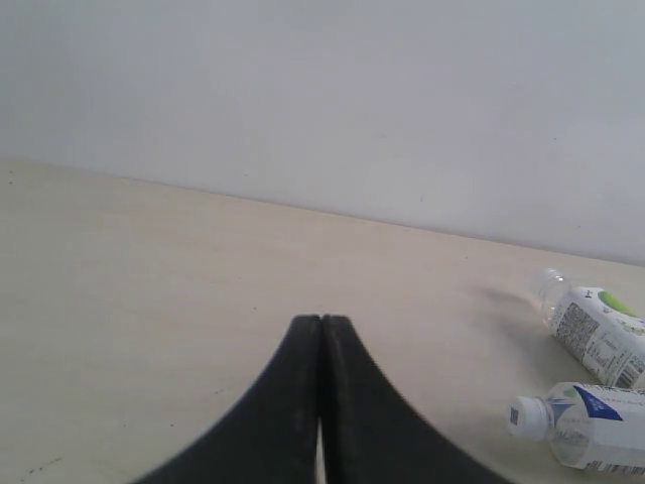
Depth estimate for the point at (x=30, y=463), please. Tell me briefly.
11.7 inches or so.
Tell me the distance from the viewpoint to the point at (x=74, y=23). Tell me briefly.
Roughly 23.7 inches.
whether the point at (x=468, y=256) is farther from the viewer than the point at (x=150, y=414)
yes
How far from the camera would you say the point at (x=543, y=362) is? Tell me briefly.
Estimated at 18.5 inches.
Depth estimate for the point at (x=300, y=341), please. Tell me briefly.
Close to 3.9 inches.
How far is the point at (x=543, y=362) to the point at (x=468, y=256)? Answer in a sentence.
I'd say 8.1 inches.
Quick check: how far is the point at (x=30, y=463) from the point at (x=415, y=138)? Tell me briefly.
21.1 inches or so.
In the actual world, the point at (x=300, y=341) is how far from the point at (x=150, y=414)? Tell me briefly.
Approximately 11.2 inches.
